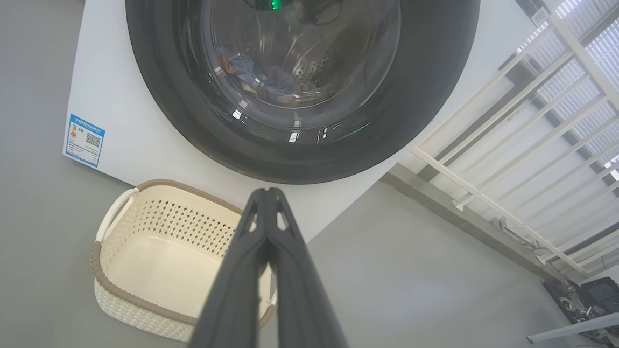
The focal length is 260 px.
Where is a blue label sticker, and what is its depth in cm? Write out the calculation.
Position in the image: (86, 134)
Opposite edges: (67, 136), (102, 144)
Span in the image = sqrt((102 - 67)^2 + (144 - 136)^2) = 36 px
Actual span: about 7.2 cm
Distance from the camera = focal length * actual span / span in the image = 260 * 7.2 / 36 = 52.0 cm
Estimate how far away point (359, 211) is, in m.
1.117
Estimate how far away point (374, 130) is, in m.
0.433
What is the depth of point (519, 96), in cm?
134.7
